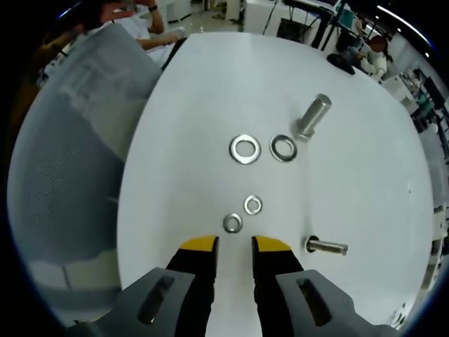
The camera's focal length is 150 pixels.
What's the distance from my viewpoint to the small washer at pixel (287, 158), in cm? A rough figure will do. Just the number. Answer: 16
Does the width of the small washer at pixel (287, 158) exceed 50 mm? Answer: no
